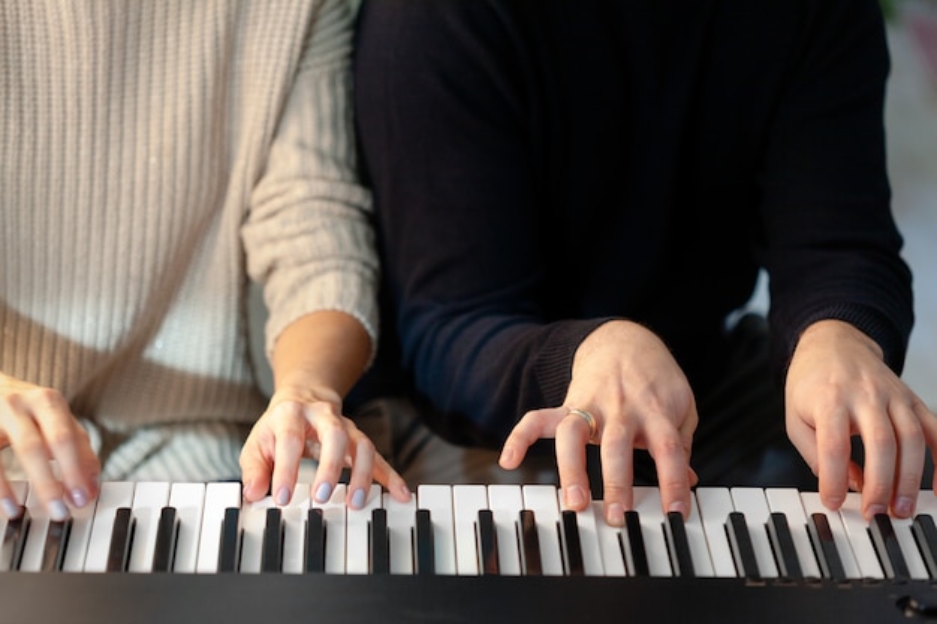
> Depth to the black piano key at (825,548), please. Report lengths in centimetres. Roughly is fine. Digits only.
134
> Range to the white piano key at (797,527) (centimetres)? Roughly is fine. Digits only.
136
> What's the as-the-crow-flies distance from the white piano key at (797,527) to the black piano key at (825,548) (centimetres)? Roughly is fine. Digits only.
3
